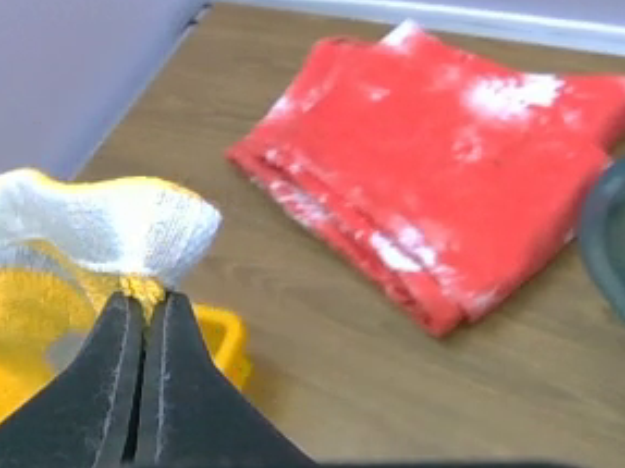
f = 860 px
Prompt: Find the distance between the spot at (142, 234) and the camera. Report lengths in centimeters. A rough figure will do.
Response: about 14 centimeters

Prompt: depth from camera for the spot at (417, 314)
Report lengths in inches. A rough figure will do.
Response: about 26 inches

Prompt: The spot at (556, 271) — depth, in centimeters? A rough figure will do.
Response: about 66 centimeters

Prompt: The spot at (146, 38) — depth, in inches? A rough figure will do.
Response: about 40 inches

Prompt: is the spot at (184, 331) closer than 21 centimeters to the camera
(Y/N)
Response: Y

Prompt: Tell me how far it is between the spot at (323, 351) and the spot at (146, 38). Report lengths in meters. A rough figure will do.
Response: about 0.51 meters

